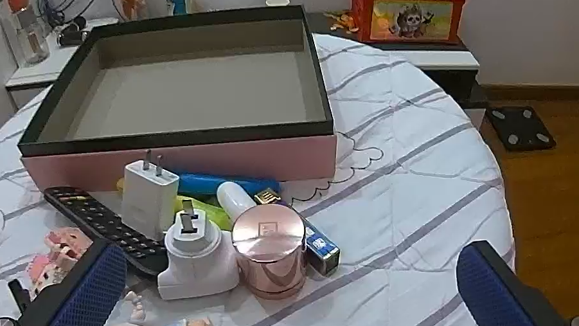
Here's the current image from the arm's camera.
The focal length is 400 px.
- Does the copper cup at pixel (265, 232) come in wider than 3 inches? Return a boolean.
- false
- Toward which side of the image, left or right, must the black remote at pixel (87, 212) move to be horizontally centred?
- right
- For the black remote at pixel (87, 212) to end up at the copper cup at pixel (265, 232), does it shift right or left?
- right
